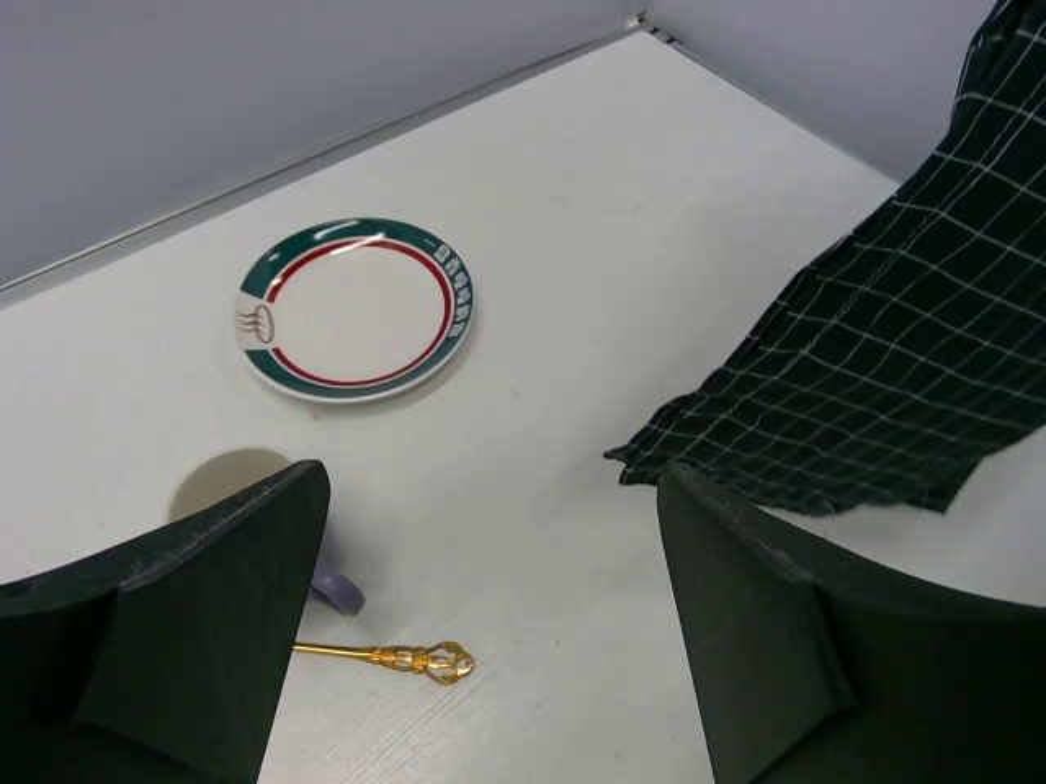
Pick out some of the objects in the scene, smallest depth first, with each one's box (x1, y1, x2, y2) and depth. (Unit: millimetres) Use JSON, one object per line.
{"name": "dark green checkered cloth", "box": [608, 0, 1046, 514], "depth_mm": 313}
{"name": "purple mug", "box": [167, 448, 364, 616], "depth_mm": 365}
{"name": "gold ornate spoon", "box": [293, 640, 476, 686], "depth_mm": 401}
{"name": "white plate", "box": [235, 219, 474, 403], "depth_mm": 551}

